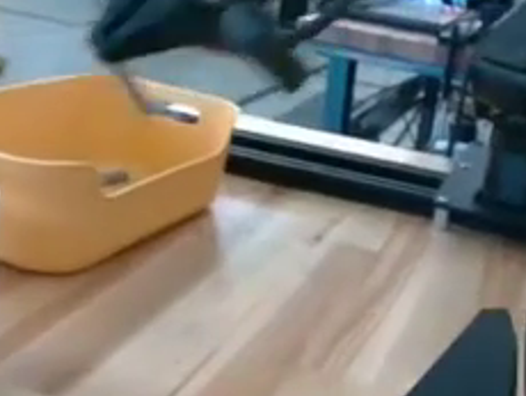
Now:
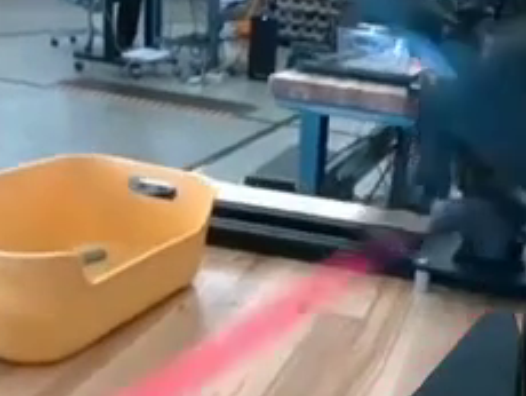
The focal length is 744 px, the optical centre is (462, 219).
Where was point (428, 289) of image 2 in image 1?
[446, 227]
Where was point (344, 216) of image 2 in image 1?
[364, 152]
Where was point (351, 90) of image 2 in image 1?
[381, 36]
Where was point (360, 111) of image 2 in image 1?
[388, 58]
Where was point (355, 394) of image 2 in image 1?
[367, 323]
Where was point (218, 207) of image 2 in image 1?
[239, 135]
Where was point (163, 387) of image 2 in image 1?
[175, 304]
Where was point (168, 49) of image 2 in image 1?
out of view
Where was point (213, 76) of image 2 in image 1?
hidden
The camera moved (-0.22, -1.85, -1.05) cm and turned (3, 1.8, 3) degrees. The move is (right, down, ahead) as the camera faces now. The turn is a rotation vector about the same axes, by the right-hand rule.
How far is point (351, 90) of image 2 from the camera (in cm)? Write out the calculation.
Match in image 1: (381, 36)
Lens distortion: small
Without the rotation = (381, 36) rotated by (-3, -1.8, -3) degrees = (350, 81)
Disparity in y = 81 − 90 = -9 px, too small to triangulate
Depth by eye ≈ 166.3 cm
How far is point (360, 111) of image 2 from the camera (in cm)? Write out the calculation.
Match in image 1: (388, 58)
Lens distortion: small
Without the rotation = (388, 58) rotated by (-3, -1.8, -3) degrees = (358, 102)
Disparity in y = 102 − 111 = -9 px, too small to triangulate
Depth by eye ≈ 168.1 cm
